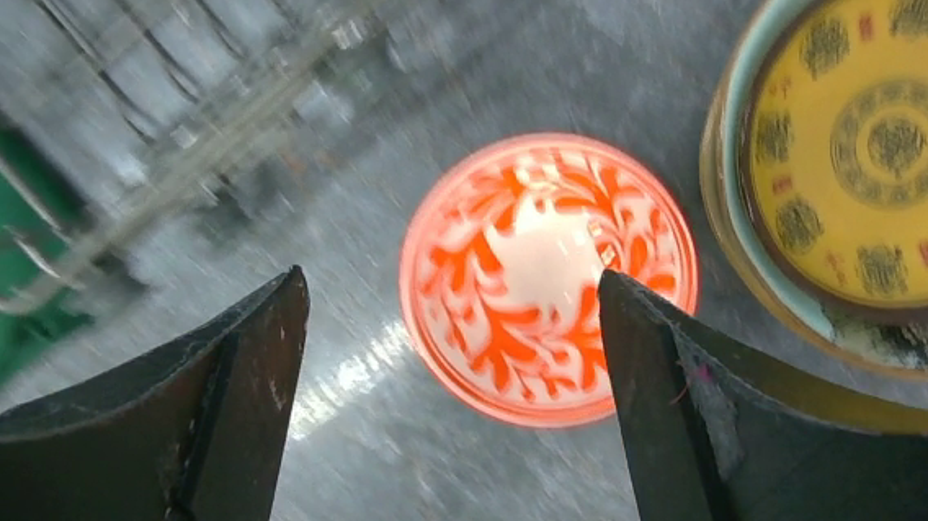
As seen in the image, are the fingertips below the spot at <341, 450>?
No.
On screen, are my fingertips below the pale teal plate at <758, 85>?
Yes.
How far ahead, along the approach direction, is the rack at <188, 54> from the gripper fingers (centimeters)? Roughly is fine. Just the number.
17
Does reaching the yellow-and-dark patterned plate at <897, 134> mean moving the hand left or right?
right
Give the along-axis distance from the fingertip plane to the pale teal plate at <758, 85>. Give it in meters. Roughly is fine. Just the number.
0.12
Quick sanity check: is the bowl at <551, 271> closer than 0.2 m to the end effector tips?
Yes.
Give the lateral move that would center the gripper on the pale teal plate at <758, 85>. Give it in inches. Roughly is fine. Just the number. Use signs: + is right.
5
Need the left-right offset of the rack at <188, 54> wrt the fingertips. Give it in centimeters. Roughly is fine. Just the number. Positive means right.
-12
